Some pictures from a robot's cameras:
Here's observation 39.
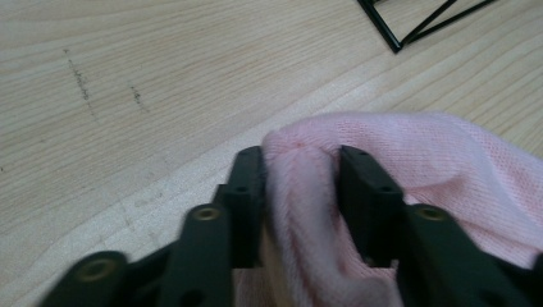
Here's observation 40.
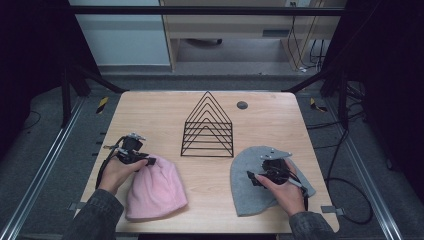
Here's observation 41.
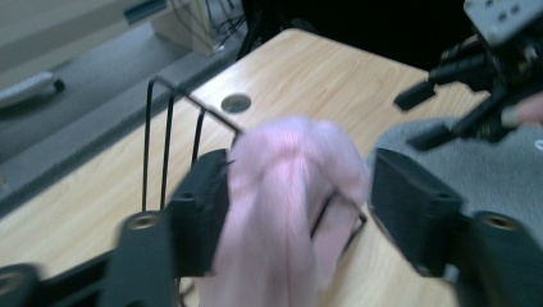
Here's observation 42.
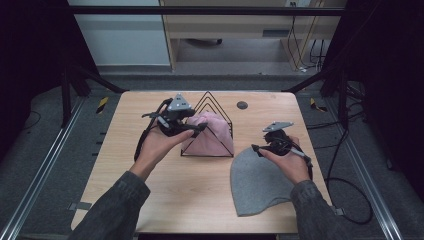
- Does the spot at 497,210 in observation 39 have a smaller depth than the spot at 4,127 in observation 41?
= yes
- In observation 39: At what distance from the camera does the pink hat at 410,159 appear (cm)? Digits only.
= 11.5
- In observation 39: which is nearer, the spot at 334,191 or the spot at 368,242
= spot at 368,242
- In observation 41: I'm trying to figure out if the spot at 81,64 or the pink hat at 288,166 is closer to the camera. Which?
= pink hat at 288,166
